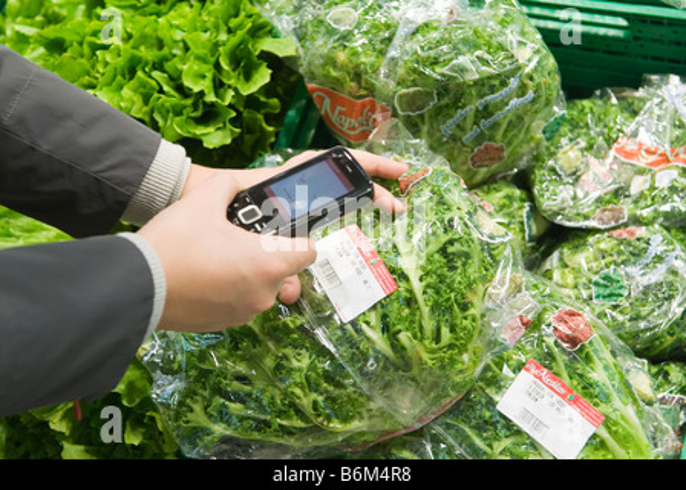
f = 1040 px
So how long's the leafy green vegetable near (337,357)?
A: 0.146 metres
B: 0.270 metres
C: 0.080 metres
B
Is the breadth of the mobile phone smaller than 0.082 metres?
A: Yes
B: No
A
Whats the length of the mobile phone
A: 0.759 metres
B: 0.194 metres
C: 0.384 metres
D: 0.098 metres
D
What's your best estimate of how long the phone screen is?
A: 0.025 metres
B: 0.053 metres
C: 0.113 metres
B
